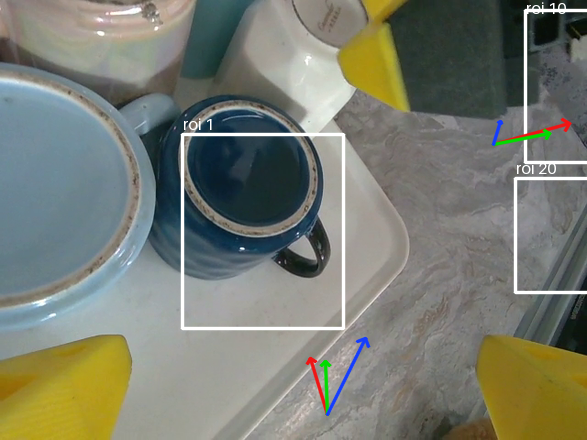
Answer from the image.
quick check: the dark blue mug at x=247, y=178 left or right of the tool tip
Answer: The dark blue mug at x=247, y=178? left.
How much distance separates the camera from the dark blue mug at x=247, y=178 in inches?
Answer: Its depth is about 6.8in.
